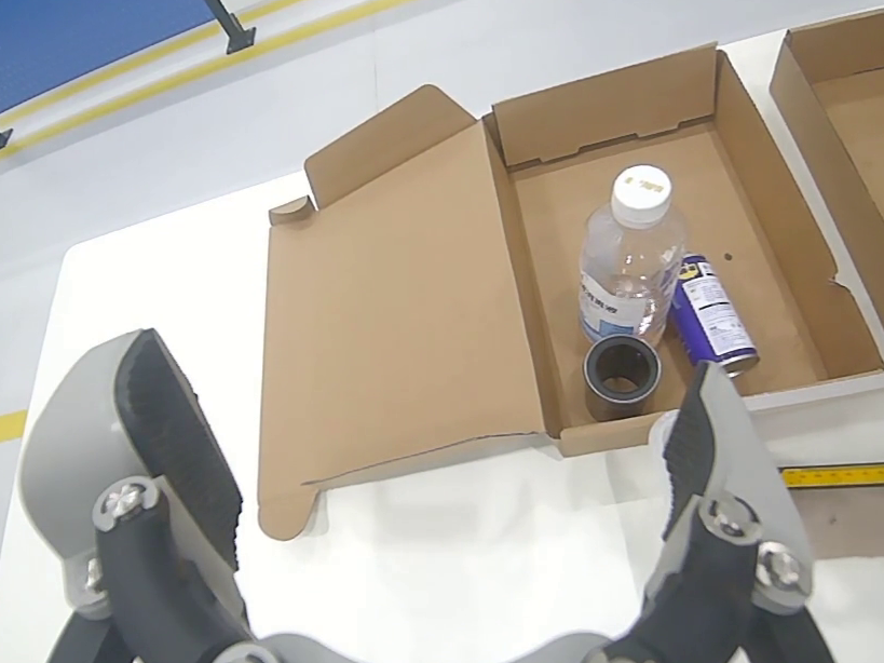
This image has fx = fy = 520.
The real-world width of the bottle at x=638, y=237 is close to 2.2 inches.
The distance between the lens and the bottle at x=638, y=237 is 11.4 inches.
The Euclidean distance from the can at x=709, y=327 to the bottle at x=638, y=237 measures 5.0 inches.
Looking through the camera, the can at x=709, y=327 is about 14.6 inches away.
